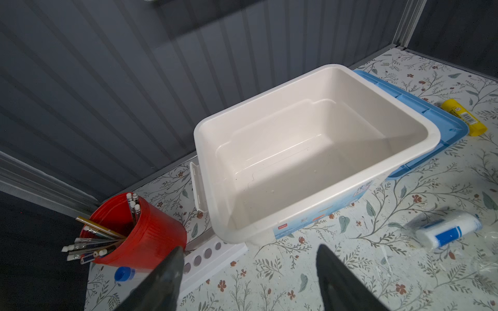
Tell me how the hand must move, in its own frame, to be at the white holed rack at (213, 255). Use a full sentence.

It's 0.064 m to the left, 0.211 m down and 0.150 m forward.

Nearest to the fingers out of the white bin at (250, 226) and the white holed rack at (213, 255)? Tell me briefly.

The answer is the white bin.

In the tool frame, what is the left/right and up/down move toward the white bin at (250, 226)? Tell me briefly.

Go 0.003 m to the right and 0.081 m down.

